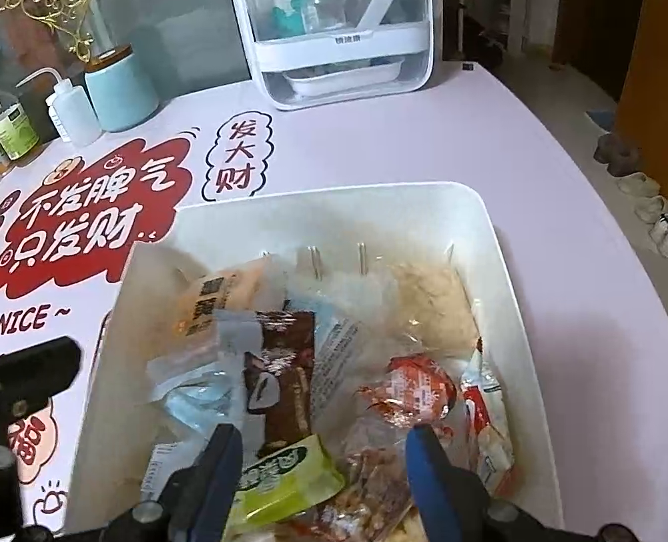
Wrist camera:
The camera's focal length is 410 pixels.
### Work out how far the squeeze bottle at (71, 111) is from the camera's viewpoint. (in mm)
563 millimeters

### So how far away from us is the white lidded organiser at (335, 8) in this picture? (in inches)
18.0 inches

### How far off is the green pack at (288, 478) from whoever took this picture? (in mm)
169 millimeters

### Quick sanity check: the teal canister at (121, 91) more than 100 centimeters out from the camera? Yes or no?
no

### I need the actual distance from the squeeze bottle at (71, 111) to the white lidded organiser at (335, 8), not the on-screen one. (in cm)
46.5 centimeters

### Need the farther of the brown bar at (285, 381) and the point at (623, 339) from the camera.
the point at (623, 339)

